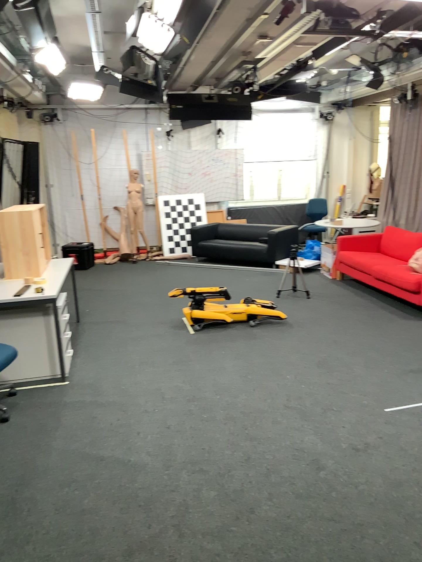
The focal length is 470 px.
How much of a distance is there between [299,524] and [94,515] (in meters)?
0.97

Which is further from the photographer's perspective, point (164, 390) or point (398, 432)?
point (164, 390)

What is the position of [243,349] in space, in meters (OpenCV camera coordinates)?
(0.31, 0.68, 4.30)

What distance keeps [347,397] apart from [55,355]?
227 centimetres

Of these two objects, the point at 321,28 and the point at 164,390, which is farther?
the point at 321,28

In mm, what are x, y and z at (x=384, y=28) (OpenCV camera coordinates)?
(1366, -1930, 3664)

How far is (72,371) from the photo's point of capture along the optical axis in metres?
3.93

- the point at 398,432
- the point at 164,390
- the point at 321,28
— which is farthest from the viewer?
the point at 321,28

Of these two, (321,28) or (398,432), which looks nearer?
(398,432)

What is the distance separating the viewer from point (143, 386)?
360cm

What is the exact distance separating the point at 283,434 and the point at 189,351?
1.56m

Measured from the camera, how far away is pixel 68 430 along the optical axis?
9.88ft

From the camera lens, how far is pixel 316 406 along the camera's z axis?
322 cm

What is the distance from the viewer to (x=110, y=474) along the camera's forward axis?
8.40 feet

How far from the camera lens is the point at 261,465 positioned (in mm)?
2598

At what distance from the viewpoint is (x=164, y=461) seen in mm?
2658

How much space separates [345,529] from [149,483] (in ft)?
3.28

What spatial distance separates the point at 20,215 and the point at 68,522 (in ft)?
8.94

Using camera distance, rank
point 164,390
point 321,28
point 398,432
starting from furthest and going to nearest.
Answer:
1. point 321,28
2. point 164,390
3. point 398,432

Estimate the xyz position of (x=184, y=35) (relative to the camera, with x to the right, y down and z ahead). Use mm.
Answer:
(-222, -2095, 4086)

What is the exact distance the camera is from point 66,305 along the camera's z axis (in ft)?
15.4

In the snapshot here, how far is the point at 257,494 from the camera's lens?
2367 mm

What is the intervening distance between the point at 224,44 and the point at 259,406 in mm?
3466
